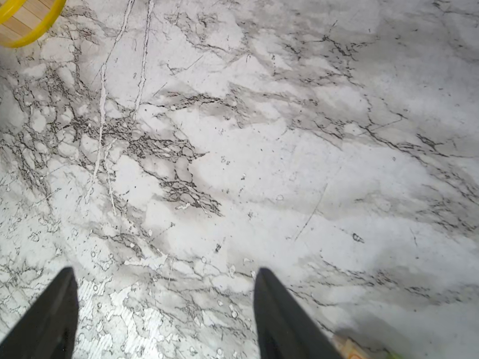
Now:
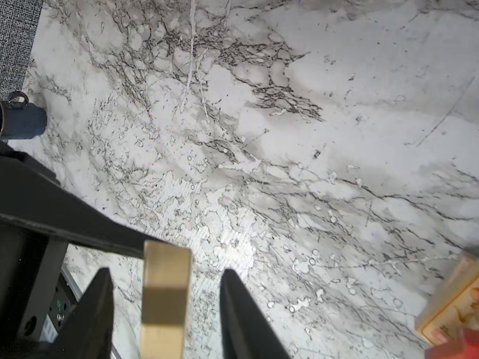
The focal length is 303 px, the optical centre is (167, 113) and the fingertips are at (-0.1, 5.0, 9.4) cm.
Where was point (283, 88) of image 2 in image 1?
[187, 183]
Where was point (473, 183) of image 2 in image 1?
[335, 272]
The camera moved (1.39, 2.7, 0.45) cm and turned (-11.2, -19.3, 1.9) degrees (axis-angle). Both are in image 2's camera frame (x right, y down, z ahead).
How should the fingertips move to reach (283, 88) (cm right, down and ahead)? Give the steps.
In image 1: (187, 183)
Lens distortion: small, but non-square pixels can throw off triangulation
Depth by eye ≈ 28.5 cm
Right of the camera ≈ 11.0 cm
Down from the camera ≈ -2.2 cm
Offset = (right, down, depth) - fingertips = (11.0, -2.2, 28.5) - (-0.1, 5.0, 9.4) = (11.1, -7.2, 19.1) cm
Between the fingers? no
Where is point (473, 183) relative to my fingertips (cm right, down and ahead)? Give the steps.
In image 1: (335, 272)
Lens distortion: small, but non-square pixels can throw off triangulation
Depth by eye ≈ 20.1 cm
Right of the camera ≈ 20.4 cm
Down from the camera ≈ 4.4 cm
Offset = (right, down, depth) - fingertips = (20.4, 4.4, 20.1) - (-0.1, 5.0, 9.4) = (20.5, -0.6, 10.7) cm
Between the fingers? no
